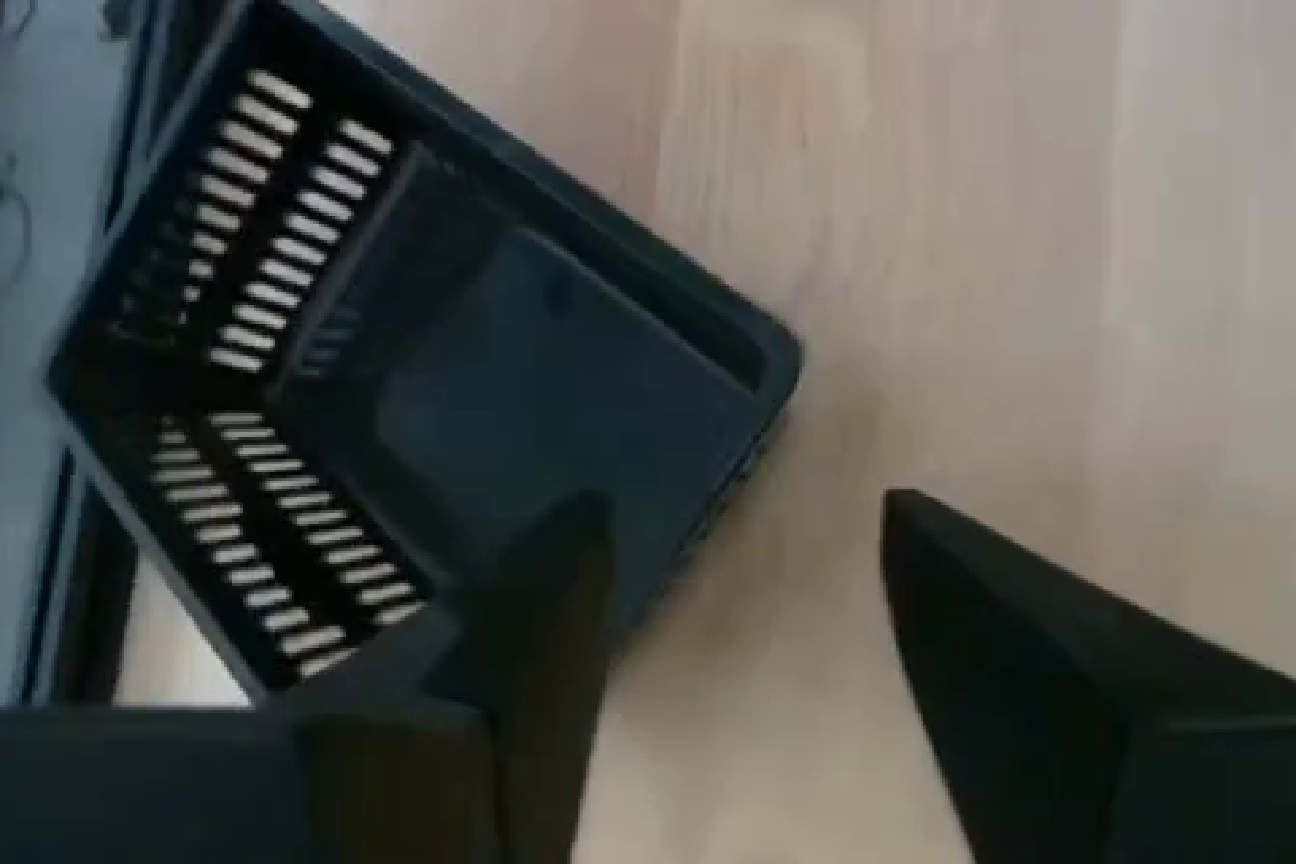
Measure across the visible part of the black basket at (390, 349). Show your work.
Actual size ≈ 10.9 cm
Opposite edges: (212, 638), (544, 159)
Size in pixels = sqrt((544 - 212)^2 + (638 - 159)^2) = 583 px
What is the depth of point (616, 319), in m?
0.198
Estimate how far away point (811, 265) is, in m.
0.183
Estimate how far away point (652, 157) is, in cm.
20.4
